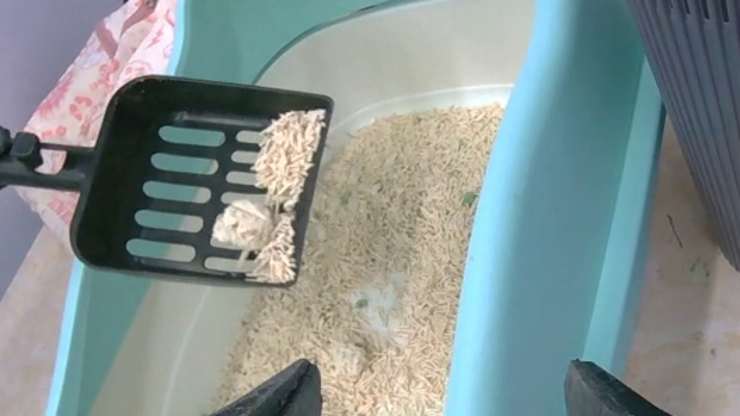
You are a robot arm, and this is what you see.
How far am I from the scoop located at (161,172), measured at the fingertips?
Answer:
About 222 millimeters.
